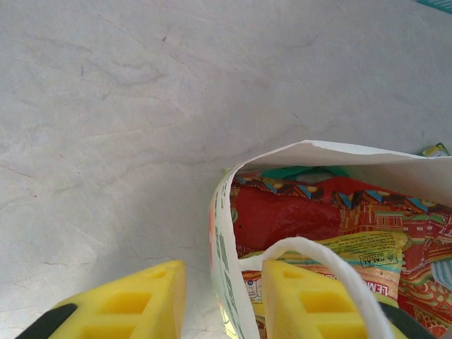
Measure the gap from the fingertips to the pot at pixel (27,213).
I can't find the pot in this picture.

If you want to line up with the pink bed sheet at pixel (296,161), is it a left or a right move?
The camera can't see the pink bed sheet from here.

So is the large red foil packet at pixel (282,215) left of the fingers, or right of them?
Right

